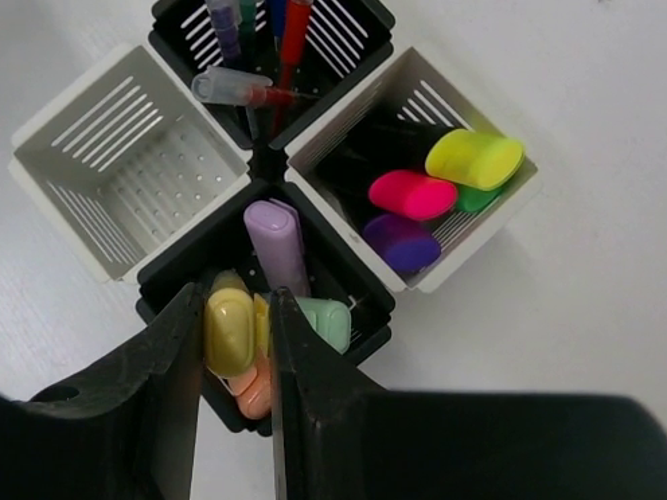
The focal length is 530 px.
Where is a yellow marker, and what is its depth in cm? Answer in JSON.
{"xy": [229, 311], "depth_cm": 12.3}
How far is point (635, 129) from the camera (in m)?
0.319
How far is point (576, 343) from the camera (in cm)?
31.0
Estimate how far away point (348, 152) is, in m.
0.318
